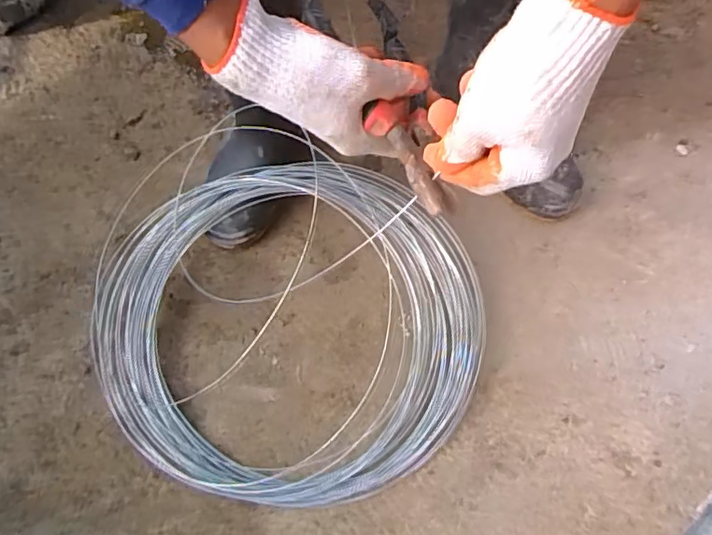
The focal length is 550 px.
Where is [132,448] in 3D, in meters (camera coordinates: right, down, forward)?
(-0.274, 0.221, 0.673)

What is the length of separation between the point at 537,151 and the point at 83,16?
86.1 cm

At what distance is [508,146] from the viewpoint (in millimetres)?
337

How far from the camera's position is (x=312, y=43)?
37.0 cm

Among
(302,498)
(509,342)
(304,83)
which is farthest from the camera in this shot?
(509,342)

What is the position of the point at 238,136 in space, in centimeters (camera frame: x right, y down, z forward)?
(-15.3, -17.1, 71.7)

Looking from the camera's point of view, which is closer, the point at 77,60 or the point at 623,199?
the point at 623,199

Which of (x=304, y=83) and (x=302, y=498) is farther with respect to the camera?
(x=302, y=498)

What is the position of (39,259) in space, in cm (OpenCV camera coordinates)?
(-43.5, -1.1, 75.7)

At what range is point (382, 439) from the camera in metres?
0.651

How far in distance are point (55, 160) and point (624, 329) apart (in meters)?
0.835

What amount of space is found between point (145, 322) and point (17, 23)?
1.869 ft

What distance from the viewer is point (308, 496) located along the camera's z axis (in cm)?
63.6

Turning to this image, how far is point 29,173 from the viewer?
0.804m

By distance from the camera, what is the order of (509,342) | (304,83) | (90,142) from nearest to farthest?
(304,83), (509,342), (90,142)

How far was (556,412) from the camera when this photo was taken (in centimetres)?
68.7

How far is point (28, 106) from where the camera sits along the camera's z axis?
84.5cm

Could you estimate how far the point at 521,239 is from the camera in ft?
2.489

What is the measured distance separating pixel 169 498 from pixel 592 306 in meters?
0.588

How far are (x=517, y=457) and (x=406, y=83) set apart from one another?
1.562 feet

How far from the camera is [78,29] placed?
888 mm

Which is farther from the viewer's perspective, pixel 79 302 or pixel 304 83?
pixel 79 302

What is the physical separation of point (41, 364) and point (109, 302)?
0.128m
